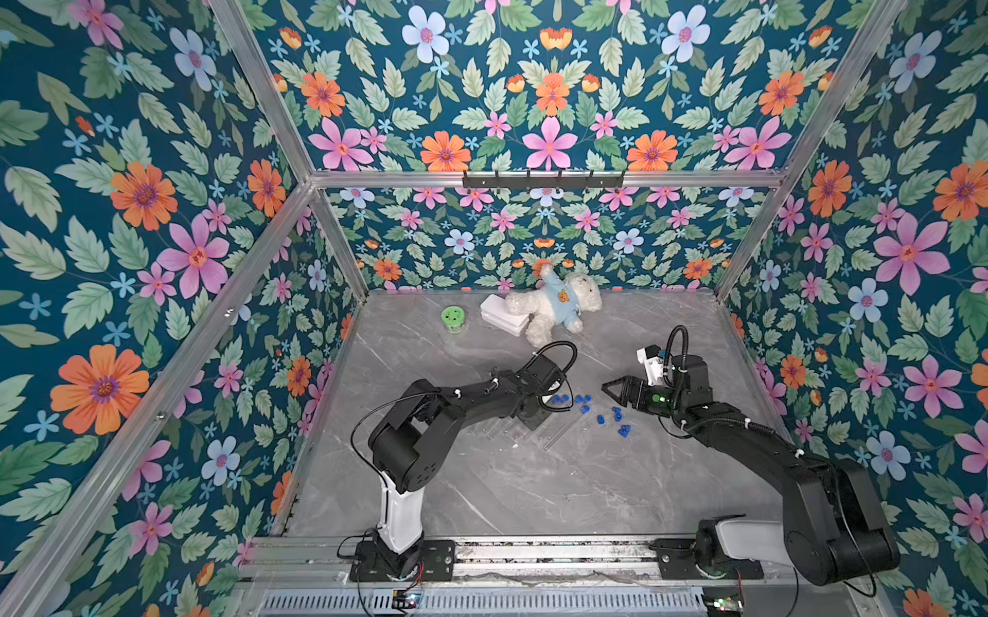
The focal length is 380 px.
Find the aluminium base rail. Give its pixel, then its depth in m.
(264, 558), 0.771 m
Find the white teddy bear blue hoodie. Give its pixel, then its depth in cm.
(559, 300), 109.3 cm
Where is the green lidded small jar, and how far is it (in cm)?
(453, 318), 109.6 cm
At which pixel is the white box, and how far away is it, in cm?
(494, 309), 112.2 cm
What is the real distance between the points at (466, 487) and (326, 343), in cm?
58.5
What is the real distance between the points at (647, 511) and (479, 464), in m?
0.384
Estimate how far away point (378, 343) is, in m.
1.106
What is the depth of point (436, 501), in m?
0.830
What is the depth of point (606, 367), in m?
1.050
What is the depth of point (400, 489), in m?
0.509
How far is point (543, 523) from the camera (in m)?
0.806
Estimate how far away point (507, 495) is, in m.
0.840
